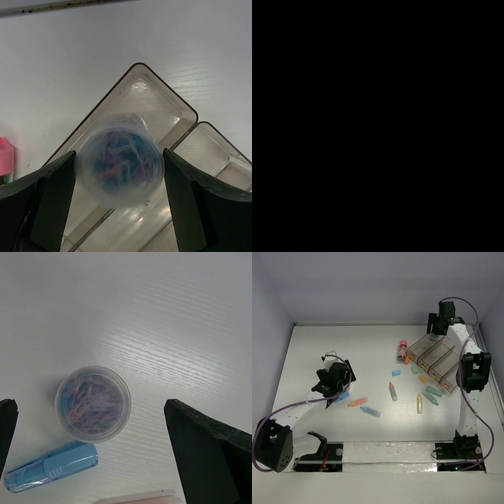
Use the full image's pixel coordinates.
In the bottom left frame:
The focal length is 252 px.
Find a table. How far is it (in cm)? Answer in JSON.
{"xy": [181, 296], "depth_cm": 26.9}
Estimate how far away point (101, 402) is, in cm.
20.0
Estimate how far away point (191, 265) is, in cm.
27.4
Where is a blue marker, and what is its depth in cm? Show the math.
Location: (51, 467)
Edge pixels: (4, 484), (96, 449)
Size in pixels = √((96 - 4)² + (484 - 449)²) = 98 px
Actual size ≈ 8.6 cm
Depth = focal length · actual size / size in pixels = 252 · 8.6 / 98 = 22.1 cm
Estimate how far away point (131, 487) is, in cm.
24.4
